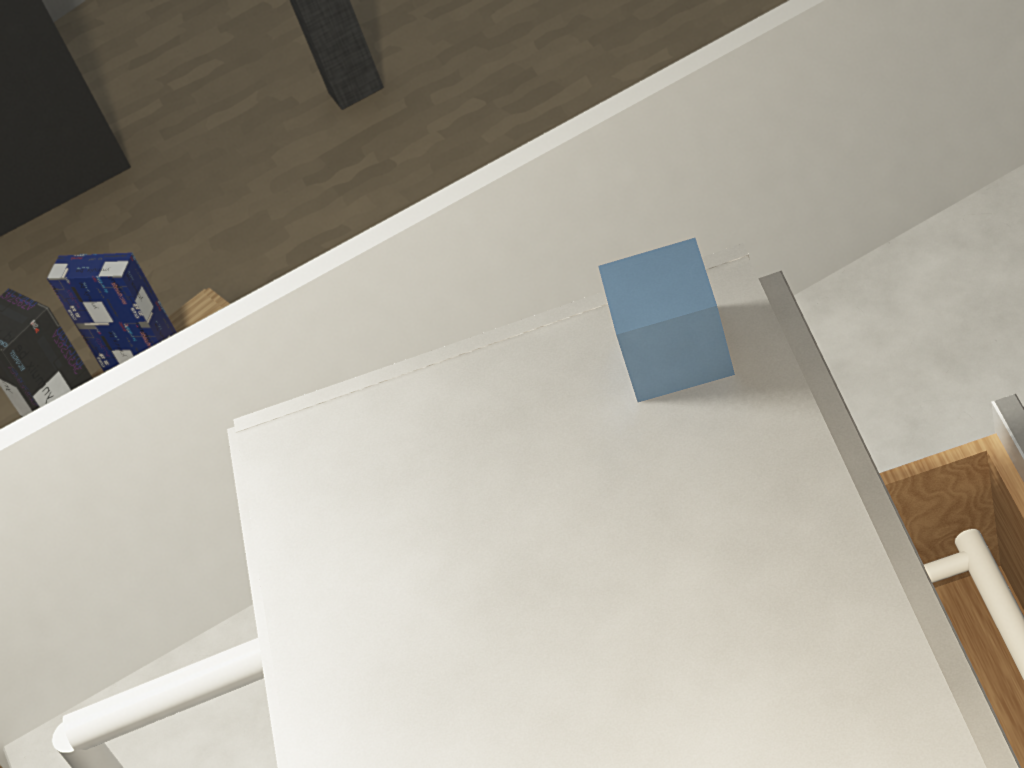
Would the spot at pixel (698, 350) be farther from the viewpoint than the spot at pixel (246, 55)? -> no
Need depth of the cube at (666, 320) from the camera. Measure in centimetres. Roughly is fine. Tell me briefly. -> The cube at (666, 320) sits about 73 centimetres away.
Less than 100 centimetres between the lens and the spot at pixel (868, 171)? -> no
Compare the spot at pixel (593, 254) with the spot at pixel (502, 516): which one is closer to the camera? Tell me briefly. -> Going with the spot at pixel (502, 516).
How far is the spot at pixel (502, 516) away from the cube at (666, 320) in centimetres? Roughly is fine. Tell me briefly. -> My estimate is 10 centimetres.
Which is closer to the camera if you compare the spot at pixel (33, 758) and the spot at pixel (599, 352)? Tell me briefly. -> The spot at pixel (599, 352) sits closer.
